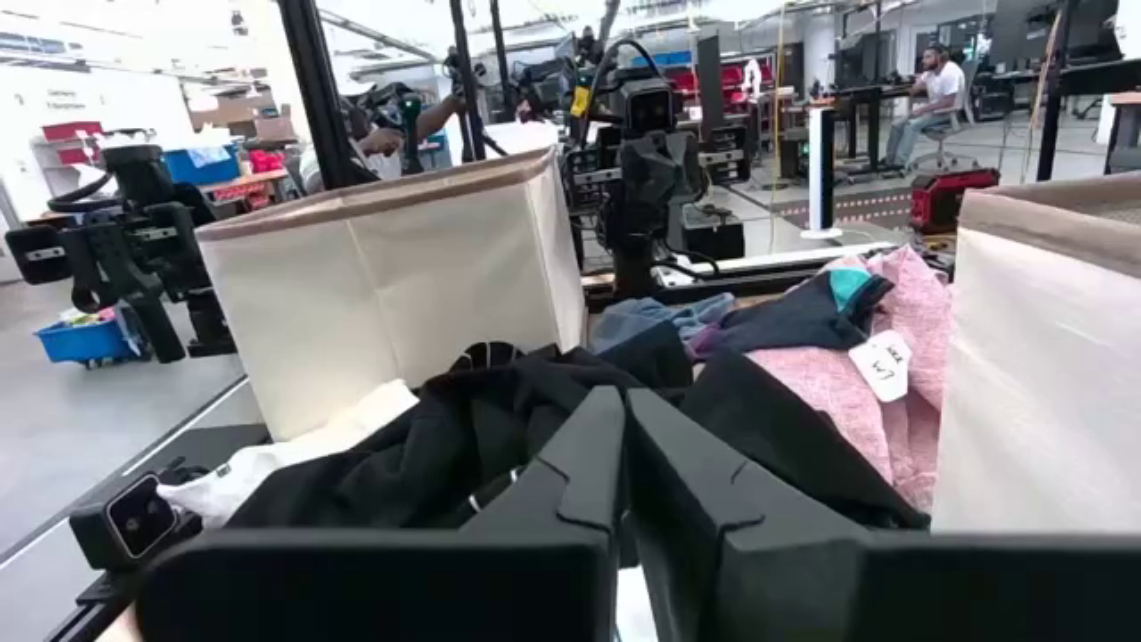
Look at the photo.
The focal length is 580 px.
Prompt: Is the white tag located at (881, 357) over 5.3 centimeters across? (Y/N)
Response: N

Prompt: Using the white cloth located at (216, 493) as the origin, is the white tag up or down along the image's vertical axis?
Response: up

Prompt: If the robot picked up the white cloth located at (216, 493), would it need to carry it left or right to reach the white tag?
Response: right

